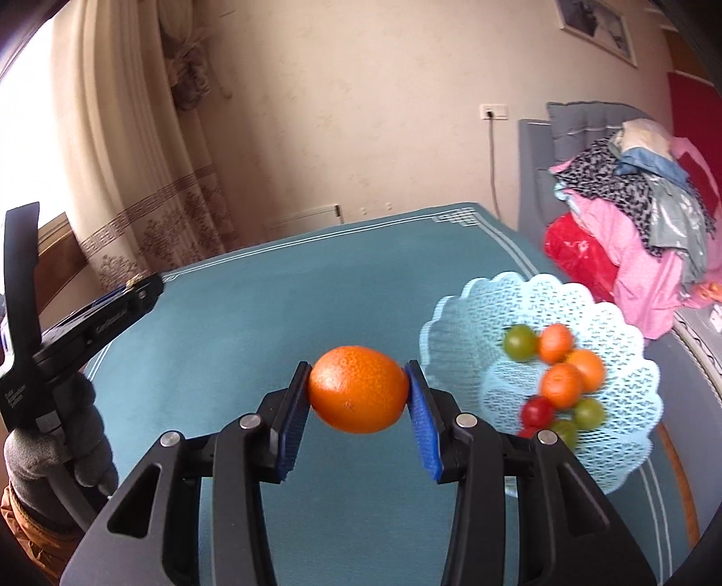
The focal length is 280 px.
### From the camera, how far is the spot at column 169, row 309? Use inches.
16.0

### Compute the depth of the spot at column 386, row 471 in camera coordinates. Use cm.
18.0

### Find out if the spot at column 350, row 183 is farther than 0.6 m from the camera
Yes

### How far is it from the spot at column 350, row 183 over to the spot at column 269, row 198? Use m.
0.440

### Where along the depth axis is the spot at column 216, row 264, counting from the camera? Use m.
0.517

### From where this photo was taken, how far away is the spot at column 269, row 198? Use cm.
136.2

